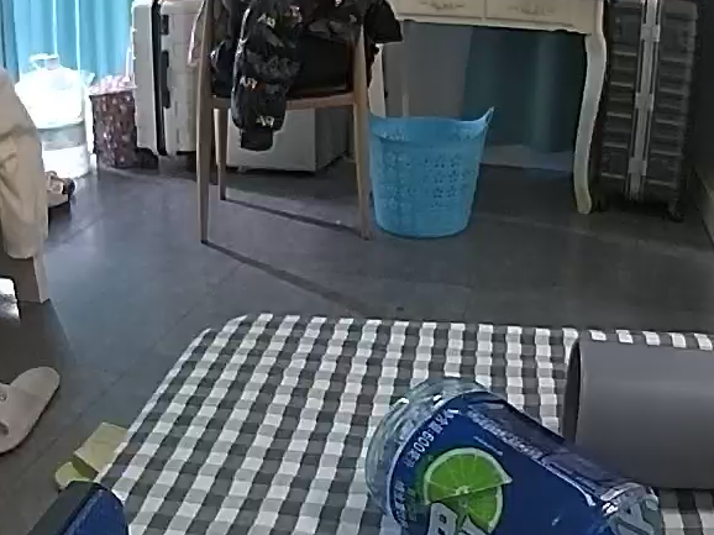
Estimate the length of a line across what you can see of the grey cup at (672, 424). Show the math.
True size ≈ 7.1 cm
Edge pixels: (663, 491), (683, 344)
Size in pixels = √((683 - 663)² + (491 - 344)²) = 148 px
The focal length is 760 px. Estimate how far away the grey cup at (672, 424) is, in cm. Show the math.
Depth = focal length × true size / size in pixels = 760 × 7.1 / 148 = 36.5 cm
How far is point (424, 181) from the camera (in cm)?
207.8
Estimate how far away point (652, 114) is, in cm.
227.3
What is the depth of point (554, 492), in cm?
26.3
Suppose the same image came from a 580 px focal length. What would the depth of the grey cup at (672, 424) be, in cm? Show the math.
Depth = focal length × true size / size in pixels = 580 × 7.1 / 148 = 27.8 cm
